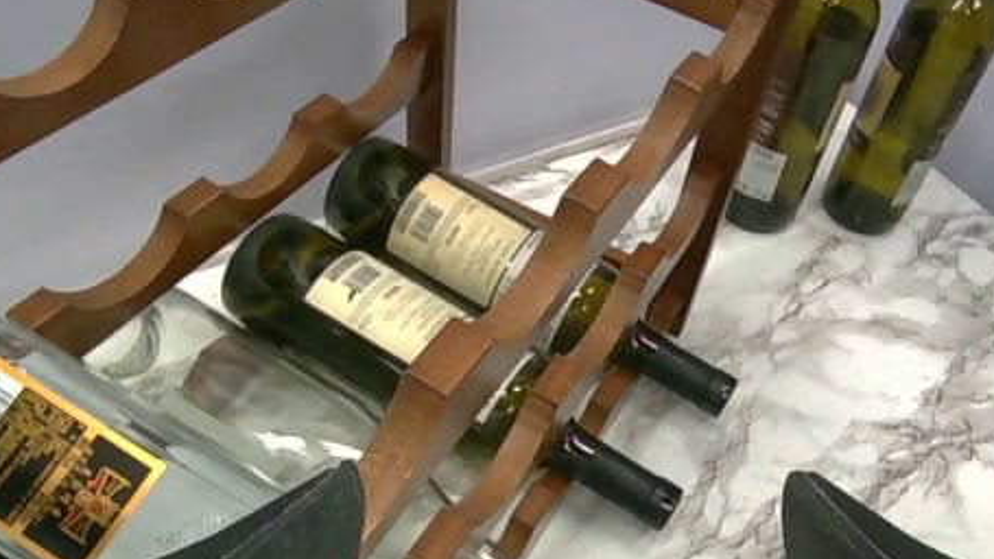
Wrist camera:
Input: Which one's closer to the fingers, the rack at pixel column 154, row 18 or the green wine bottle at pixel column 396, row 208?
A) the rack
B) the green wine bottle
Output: A) the rack
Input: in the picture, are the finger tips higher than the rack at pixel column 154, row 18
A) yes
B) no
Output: B) no
